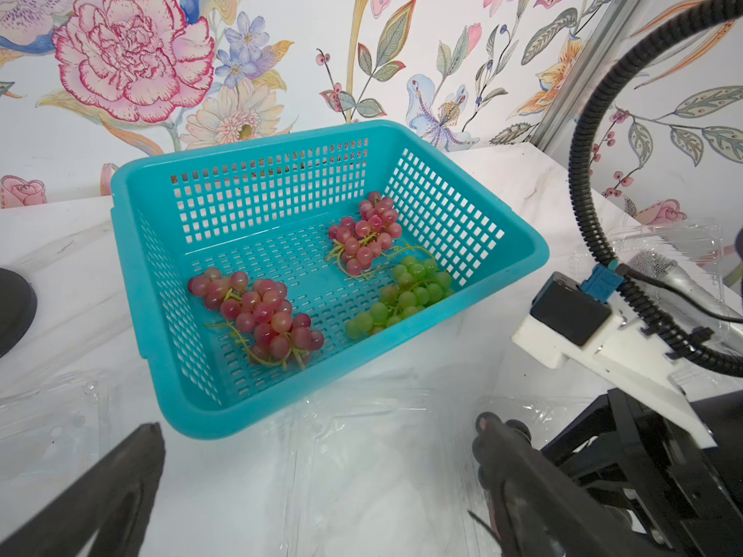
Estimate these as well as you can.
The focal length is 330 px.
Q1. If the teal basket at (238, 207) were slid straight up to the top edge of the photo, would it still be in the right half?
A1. No

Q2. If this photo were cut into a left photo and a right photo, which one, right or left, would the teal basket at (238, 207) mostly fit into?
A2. Left

